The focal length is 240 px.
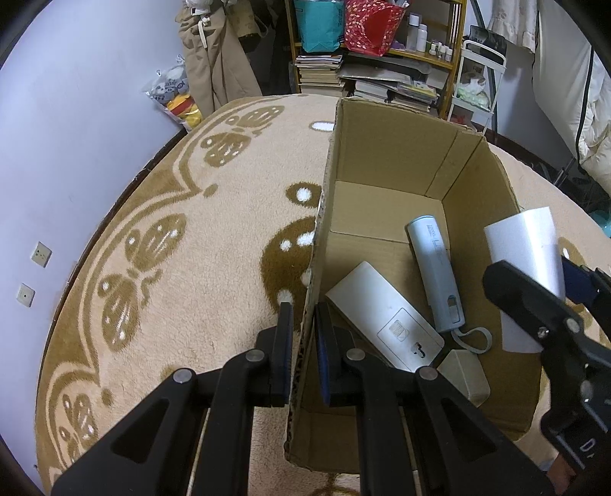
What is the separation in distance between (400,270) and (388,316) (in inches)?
2.01

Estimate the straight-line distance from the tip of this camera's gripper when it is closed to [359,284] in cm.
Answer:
8.1

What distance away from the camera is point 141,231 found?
28.1 cm

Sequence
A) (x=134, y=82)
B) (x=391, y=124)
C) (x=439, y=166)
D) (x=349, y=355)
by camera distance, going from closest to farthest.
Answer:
1. (x=349, y=355)
2. (x=391, y=124)
3. (x=439, y=166)
4. (x=134, y=82)

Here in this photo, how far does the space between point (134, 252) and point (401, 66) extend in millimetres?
1131

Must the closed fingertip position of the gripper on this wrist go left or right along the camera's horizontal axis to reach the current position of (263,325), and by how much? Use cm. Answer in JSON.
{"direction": "left", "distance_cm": 3.5}

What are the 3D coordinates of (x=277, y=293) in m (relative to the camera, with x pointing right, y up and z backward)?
(-0.023, -0.041, -0.214)

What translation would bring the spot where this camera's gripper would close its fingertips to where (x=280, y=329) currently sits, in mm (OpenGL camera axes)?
(-9, 0, 33)

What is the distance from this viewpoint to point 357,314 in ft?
0.600

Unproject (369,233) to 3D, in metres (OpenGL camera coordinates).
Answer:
(0.067, 0.015, -0.229)

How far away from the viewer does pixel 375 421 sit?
0.050 m

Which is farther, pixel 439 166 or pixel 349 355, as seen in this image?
pixel 439 166

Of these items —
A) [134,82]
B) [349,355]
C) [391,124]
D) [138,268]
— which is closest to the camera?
[349,355]

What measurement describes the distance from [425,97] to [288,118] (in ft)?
2.675

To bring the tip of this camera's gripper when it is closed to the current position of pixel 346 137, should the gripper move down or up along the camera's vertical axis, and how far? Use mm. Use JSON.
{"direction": "up", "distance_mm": 140}

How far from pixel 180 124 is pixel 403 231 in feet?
4.141

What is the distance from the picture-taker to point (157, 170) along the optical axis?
1.161 ft

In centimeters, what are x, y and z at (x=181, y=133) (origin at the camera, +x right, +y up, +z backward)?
(-64.8, 62.2, -103.6)

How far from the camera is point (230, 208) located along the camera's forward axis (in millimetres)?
272

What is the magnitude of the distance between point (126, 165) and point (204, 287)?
1032mm

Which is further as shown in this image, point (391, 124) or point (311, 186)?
point (311, 186)

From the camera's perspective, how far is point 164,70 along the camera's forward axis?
0.729 metres

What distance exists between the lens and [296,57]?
769 mm

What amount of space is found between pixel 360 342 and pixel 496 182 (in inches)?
7.09

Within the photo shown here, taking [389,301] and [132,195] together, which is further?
[132,195]

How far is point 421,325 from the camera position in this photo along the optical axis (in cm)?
17.4

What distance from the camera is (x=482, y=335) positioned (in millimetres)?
139
